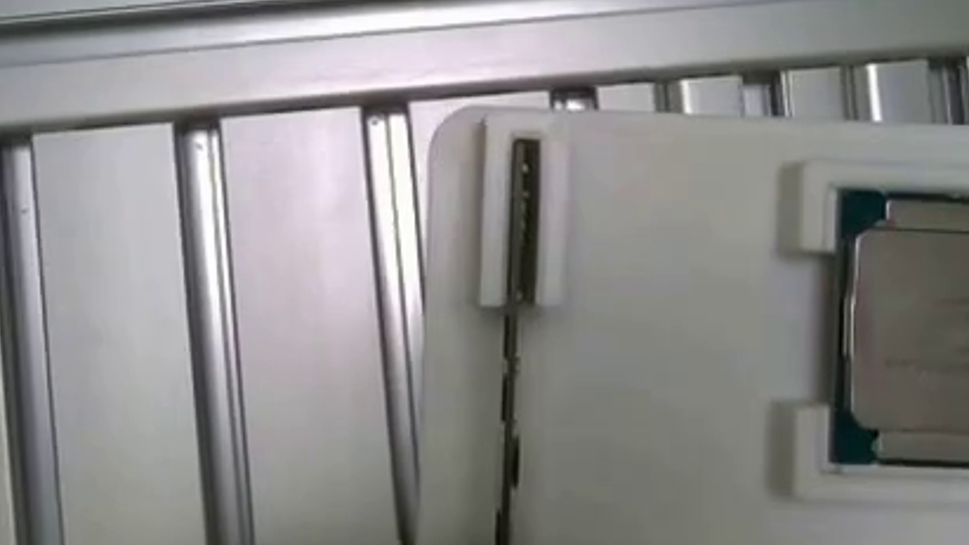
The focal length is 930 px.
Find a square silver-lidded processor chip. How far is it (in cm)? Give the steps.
Location: (956, 314)
Edges: (954, 460), (962, 232)
Size in the image = sqrt((962 - 954)^2 + (460 - 232)^2) = 228 px
Physical size ≈ 4.3 cm
Distance = focal length * physical size / size in the image = 930 * 4.3 / 228 = 17.5 cm
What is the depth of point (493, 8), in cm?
19.7
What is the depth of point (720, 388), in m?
0.185
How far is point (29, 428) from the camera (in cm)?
19.3
